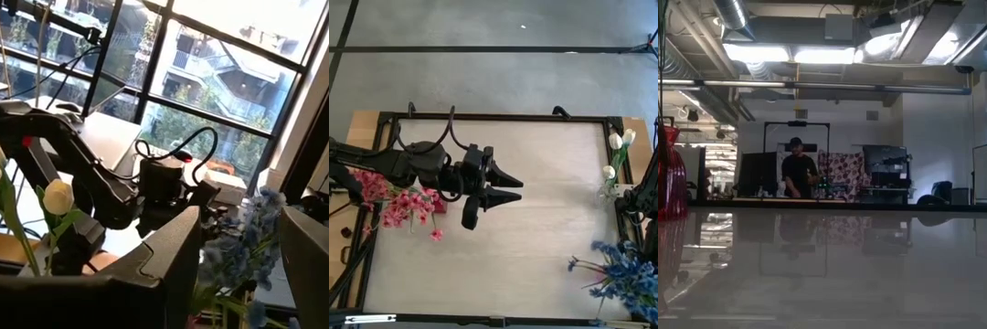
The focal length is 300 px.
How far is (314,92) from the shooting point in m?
2.946

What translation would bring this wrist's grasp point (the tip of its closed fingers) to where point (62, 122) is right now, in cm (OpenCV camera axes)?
(-19.5, -8.9, 42.3)

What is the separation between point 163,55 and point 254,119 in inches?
49.29

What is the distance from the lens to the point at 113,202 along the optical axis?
1.728 ft

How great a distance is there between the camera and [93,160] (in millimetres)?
538

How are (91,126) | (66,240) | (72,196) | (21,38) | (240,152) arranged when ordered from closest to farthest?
(72,196), (66,240), (91,126), (21,38), (240,152)

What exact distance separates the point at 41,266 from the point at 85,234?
0.095m

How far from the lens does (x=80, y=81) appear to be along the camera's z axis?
294.9 centimetres

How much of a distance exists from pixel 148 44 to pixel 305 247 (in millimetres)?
3244

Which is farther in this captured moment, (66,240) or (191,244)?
(66,240)

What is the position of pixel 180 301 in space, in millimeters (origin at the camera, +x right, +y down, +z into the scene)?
(4, 32, 70)

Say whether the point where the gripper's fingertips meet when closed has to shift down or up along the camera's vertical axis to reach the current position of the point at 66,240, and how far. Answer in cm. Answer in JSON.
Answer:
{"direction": "down", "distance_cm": 11.9}

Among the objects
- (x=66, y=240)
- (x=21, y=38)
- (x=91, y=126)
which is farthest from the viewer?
(x=21, y=38)

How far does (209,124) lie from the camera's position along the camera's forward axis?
3.409 metres

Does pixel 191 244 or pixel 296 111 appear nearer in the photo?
pixel 191 244

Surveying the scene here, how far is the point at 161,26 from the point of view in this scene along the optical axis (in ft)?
9.917

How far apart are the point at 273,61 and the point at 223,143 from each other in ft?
3.573

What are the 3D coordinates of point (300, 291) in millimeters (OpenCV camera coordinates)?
(40, 38, 81)

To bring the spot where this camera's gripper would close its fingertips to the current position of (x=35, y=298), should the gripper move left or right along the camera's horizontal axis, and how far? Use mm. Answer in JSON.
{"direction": "left", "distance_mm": 44}

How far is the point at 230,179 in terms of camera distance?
3.365m

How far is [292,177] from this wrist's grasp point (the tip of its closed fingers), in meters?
0.459

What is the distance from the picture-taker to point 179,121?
3403 millimetres

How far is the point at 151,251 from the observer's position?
0.232 ft

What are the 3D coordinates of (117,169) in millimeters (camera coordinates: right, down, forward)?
(-146, 17, 995)

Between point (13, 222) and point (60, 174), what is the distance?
17.4 cm

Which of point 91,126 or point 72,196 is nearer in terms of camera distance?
point 72,196

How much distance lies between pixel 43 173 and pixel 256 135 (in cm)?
321.2
